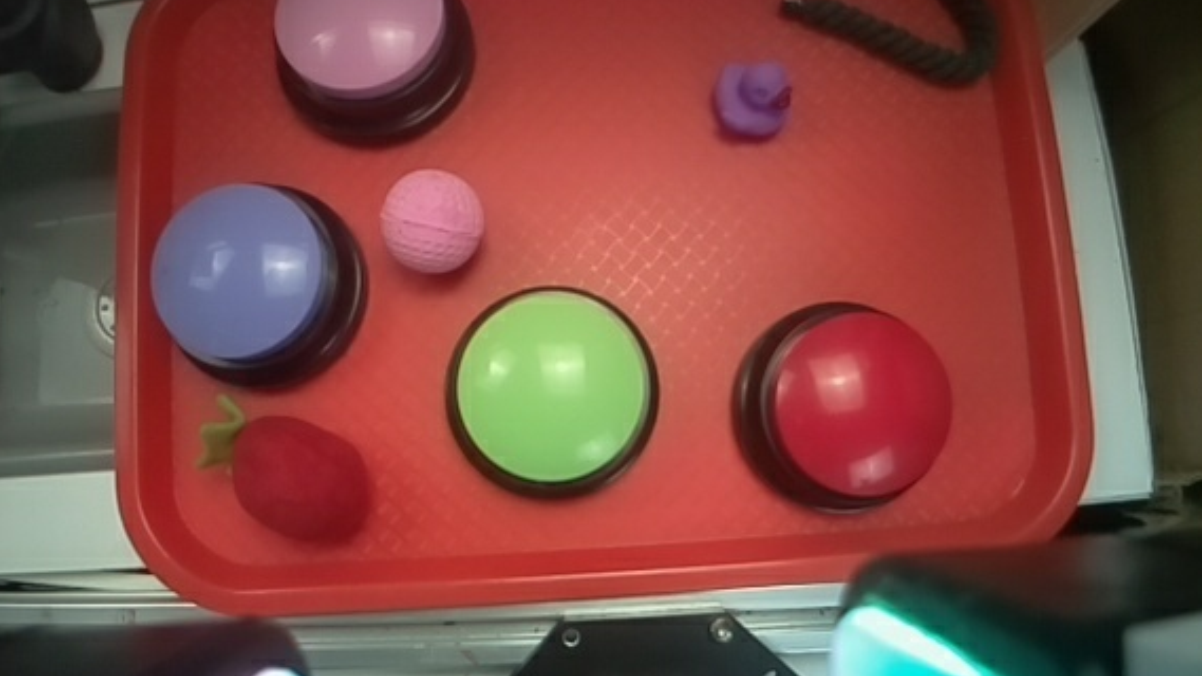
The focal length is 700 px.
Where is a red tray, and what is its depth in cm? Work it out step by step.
Pixel: (645, 218)
Edges: (119, 280), (1068, 224)
Span in pixels = √((1068 - 119)² + (280 - 224)²) = 951 px
Physical span ≈ 41.8 cm
Distance = focal length × physical span / span in pixels = 700 × 41.8 / 951 = 30.8 cm
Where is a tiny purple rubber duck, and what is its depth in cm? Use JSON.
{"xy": [753, 100], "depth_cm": 29.0}
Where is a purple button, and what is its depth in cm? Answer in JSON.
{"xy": [254, 275], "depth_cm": 27.9}
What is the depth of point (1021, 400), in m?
0.304
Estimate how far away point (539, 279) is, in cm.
30.2
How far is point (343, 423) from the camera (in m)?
0.300
